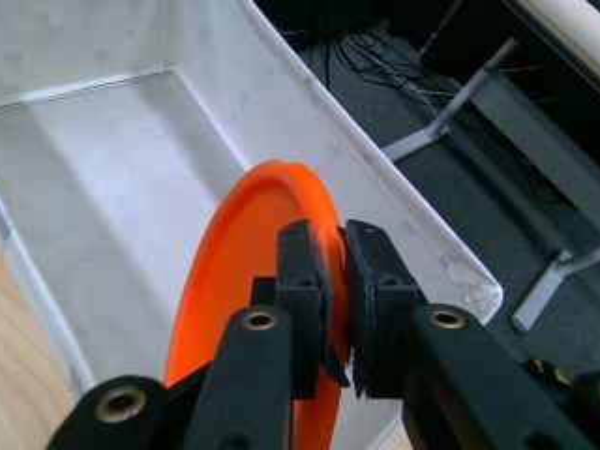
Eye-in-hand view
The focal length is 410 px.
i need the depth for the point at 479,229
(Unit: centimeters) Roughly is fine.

About 165 centimetres.

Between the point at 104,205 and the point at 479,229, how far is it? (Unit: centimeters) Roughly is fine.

Approximately 154 centimetres.

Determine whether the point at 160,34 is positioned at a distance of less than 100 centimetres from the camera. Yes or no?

Yes

